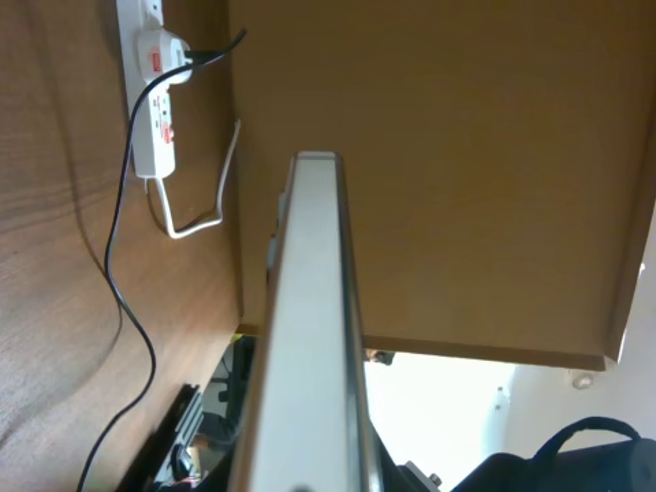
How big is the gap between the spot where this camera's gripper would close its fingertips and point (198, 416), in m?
0.634

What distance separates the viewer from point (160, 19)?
476mm

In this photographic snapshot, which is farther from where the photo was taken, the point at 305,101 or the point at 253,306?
the point at 253,306

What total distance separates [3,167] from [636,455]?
408 mm

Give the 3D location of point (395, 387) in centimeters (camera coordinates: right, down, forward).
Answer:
(42.1, 88.6, 278.4)

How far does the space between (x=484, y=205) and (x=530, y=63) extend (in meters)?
0.254

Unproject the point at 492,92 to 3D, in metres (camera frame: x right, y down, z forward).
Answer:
(0.286, -0.268, 0.777)

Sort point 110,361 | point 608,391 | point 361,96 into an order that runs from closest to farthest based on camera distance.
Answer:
point 110,361, point 361,96, point 608,391

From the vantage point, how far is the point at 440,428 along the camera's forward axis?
9.346 feet

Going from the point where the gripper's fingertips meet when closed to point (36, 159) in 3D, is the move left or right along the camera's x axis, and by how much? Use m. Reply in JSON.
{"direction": "left", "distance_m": 0.221}

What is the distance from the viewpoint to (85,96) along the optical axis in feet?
1.291

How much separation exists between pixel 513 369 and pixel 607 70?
2342 millimetres

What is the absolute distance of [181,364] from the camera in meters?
0.639

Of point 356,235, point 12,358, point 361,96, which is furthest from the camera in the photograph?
point 356,235

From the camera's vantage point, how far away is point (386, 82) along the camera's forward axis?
79.5 cm

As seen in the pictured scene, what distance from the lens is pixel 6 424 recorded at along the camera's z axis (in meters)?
0.312

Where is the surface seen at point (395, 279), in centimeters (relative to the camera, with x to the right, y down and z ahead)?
(13.8, 6.9, 91.8)

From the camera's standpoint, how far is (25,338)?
32.8cm

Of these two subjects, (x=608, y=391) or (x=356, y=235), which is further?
(x=608, y=391)

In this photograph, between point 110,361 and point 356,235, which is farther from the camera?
point 356,235

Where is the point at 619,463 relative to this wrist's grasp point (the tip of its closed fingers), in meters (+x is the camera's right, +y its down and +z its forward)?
(0.135, 0.064, 0.106)

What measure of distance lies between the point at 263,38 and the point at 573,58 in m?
0.536

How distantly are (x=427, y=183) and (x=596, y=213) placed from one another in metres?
0.314

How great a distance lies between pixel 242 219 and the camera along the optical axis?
0.920 m

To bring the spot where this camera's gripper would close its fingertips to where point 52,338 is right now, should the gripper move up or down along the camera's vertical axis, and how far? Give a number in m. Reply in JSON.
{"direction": "down", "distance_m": 0.042}

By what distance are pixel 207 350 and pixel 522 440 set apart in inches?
111.39

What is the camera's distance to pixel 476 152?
81.3 cm
